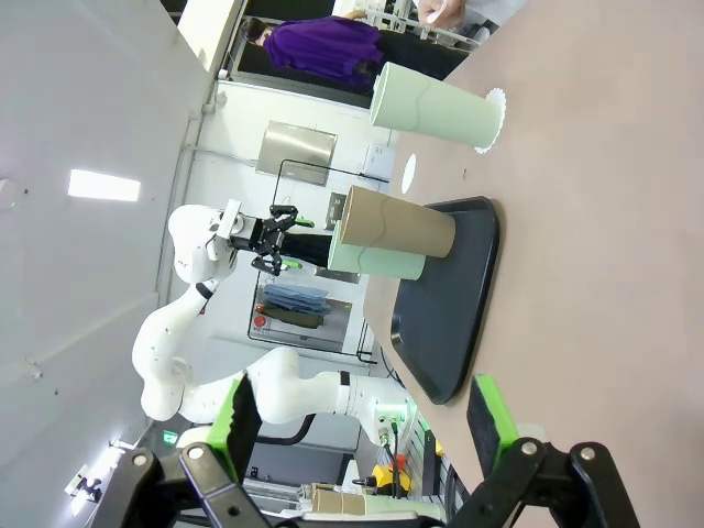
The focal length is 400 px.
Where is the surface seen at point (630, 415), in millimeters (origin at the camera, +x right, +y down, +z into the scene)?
(170, 87, 198)

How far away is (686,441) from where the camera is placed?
0.489ft

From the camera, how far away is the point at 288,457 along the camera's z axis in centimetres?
455.3

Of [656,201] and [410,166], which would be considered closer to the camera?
[656,201]

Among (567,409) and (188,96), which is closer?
(567,409)

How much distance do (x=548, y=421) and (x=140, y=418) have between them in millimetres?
4562

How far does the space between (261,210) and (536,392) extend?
4.163m

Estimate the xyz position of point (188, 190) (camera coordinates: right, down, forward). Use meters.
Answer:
(-1.881, -0.935, 4.086)

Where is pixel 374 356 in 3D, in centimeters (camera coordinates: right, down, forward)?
(17.4, 89.3, 431.2)

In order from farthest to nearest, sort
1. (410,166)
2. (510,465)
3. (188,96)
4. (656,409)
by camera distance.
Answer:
1. (188,96)
2. (410,166)
3. (656,409)
4. (510,465)

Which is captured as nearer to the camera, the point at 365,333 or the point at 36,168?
the point at 36,168

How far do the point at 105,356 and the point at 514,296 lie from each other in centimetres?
338.8

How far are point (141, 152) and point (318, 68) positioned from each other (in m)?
1.643

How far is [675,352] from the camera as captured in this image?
0.175 metres

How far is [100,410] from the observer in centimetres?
278.1

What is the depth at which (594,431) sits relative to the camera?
0.744 ft

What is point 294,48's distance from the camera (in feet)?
6.981

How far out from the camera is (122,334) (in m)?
3.154

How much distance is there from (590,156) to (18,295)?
2.447 m

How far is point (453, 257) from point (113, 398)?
3646 mm

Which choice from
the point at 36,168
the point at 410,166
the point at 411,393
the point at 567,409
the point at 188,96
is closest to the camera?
the point at 567,409

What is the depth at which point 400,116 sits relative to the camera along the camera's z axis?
0.457 meters

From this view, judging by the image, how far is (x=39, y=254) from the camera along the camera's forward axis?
176.5 cm
